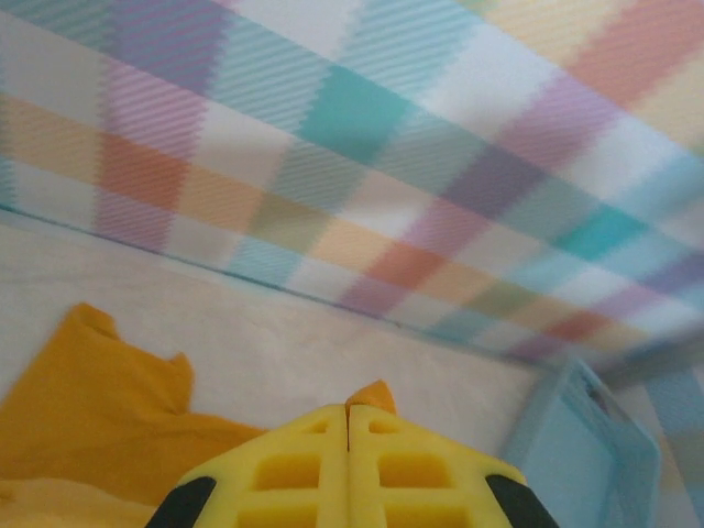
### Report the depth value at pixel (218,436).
0.486 meters

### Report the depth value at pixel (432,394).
0.666 meters

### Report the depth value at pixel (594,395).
0.752 meters

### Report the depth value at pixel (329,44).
0.357 meters

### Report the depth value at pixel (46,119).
0.422 meters

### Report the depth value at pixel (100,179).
0.486 meters

